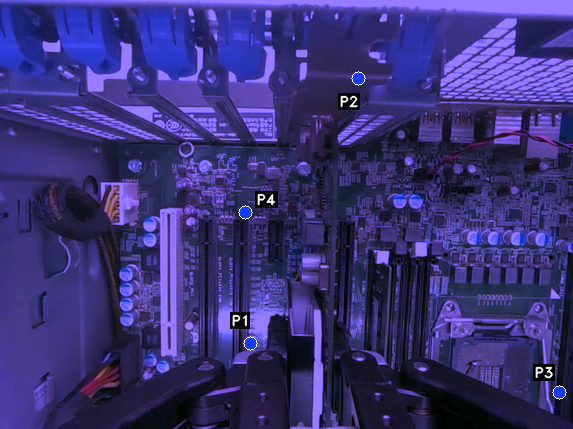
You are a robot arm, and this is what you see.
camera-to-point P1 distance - 0.217 meters
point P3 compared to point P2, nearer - Point P2
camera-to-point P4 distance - 0.212 meters
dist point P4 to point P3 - 0.229 meters
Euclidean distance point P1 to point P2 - 0.173 meters
